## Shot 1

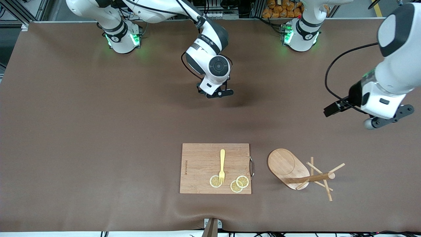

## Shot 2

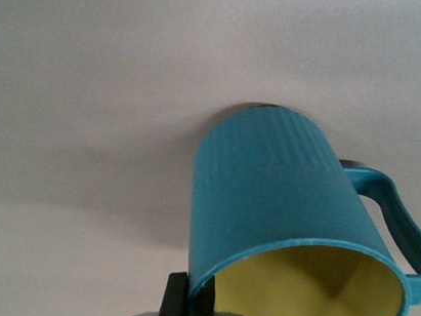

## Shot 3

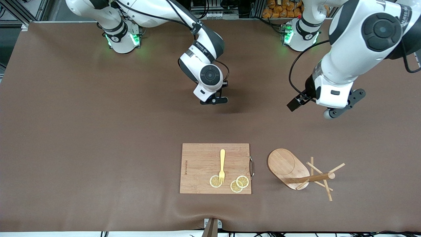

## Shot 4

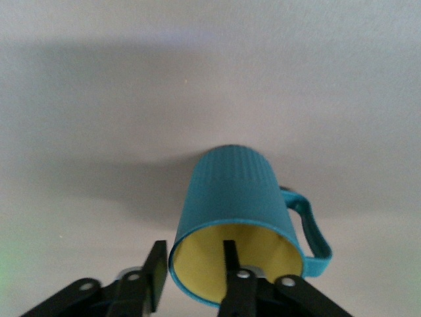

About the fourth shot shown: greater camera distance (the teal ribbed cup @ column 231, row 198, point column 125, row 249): point column 125, row 249
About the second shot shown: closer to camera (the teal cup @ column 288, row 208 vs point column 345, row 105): the teal cup @ column 288, row 208
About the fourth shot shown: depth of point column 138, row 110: 21 centimeters
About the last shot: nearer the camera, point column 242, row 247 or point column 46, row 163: point column 242, row 247
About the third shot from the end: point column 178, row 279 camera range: 15 centimeters
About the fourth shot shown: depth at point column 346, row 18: 17 centimeters
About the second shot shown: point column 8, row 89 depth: 22 centimeters
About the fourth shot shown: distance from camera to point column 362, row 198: 24 centimeters
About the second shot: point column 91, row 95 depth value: 21 centimeters
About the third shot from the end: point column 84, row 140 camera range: 23 centimeters
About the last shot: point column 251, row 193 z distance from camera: 16 centimeters
